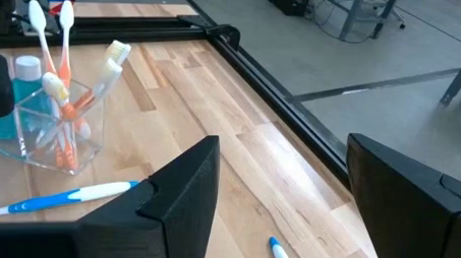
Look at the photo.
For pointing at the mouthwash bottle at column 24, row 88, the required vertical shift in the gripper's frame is down.
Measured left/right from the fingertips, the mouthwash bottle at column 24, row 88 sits 25.7 cm to the left.
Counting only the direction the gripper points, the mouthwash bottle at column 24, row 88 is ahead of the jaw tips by 23.0 cm.
